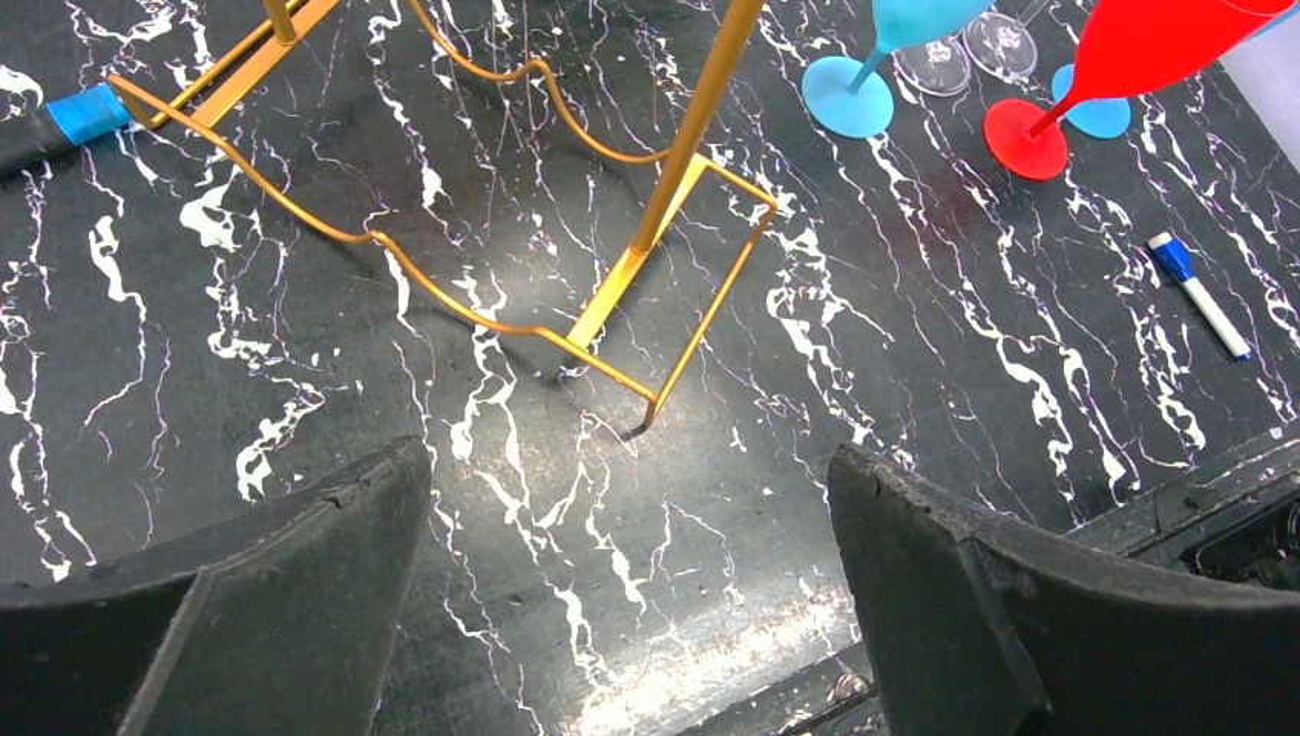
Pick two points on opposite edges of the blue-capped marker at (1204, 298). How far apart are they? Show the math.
Real span ≈ 11.3 cm
Edges: (1157, 235), (1249, 357)
Apparent span = √((1249 − 1157)² + (357 − 235)²) = 153 px
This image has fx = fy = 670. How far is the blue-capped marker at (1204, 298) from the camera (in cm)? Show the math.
Depth = focal length × real span ÷ apparent span = 670 × 11.3 ÷ 153 = 49.5 cm
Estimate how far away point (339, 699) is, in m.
0.104
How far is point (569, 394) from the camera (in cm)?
38.7
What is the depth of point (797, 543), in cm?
38.7
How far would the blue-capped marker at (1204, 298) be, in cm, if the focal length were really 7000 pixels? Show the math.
Depth = focal length × real span ÷ apparent span = 7000 × 11.3 ÷ 153 = 517.0 cm
